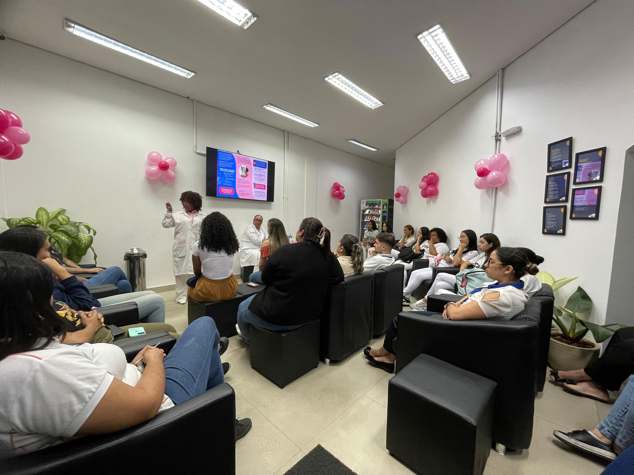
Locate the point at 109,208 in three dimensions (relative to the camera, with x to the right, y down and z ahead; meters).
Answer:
(-2.89, -0.41, 3.50)

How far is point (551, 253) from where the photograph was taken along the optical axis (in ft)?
8.96

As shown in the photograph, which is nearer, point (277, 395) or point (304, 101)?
point (277, 395)

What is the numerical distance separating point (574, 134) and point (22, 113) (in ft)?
19.6

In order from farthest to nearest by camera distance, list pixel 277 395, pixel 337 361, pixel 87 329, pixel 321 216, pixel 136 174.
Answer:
1. pixel 321 216
2. pixel 136 174
3. pixel 337 361
4. pixel 277 395
5. pixel 87 329

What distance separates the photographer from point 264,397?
69.2 inches

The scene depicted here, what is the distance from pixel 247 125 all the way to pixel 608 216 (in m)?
5.15

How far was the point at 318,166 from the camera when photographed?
6398mm

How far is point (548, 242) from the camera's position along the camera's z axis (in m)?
2.77

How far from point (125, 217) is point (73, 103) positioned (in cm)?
151

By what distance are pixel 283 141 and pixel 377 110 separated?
2.09 metres

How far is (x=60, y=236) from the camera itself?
274 cm

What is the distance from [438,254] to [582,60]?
109 inches

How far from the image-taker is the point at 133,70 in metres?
3.36

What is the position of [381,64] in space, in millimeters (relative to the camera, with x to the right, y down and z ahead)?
(848, -2259, 3277)

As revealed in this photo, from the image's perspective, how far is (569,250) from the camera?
8.31ft

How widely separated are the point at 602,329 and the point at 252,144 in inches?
208

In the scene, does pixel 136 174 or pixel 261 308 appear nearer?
pixel 261 308

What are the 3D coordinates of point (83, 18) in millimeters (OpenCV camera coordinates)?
(-2328, -2181, 2496)

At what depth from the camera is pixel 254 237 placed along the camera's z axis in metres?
4.72

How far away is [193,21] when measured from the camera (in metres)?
2.54

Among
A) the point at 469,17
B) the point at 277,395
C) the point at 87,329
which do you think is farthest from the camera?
the point at 469,17

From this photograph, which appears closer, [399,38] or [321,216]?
[399,38]
